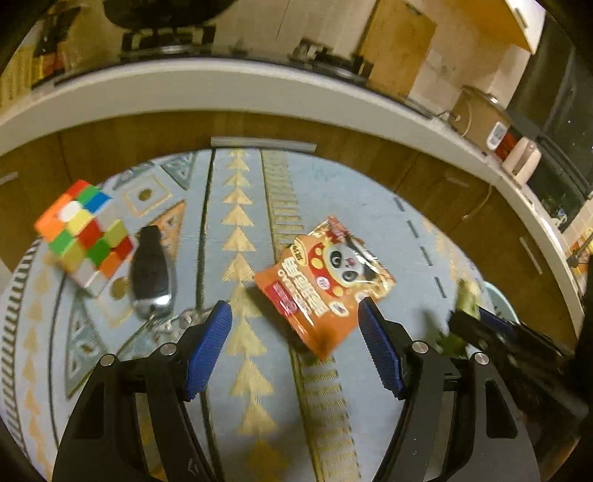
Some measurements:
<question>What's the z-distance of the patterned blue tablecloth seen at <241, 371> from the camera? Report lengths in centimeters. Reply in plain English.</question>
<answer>Approximately 12.5 centimetres.</answer>
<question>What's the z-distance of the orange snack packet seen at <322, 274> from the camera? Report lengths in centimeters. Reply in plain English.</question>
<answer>Approximately 16.4 centimetres.</answer>
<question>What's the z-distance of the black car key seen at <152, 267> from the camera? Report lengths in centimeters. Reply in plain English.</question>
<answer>Approximately 13.6 centimetres.</answer>
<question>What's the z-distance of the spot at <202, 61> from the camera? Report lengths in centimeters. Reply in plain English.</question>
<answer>Approximately 19.5 centimetres.</answer>
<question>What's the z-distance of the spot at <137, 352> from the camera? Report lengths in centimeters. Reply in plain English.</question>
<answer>Approximately 11.0 centimetres.</answer>
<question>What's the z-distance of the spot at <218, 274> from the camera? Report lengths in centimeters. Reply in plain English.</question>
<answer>Approximately 16.1 centimetres.</answer>
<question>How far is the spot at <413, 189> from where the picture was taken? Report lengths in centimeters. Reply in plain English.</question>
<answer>Approximately 45.7 centimetres.</answer>
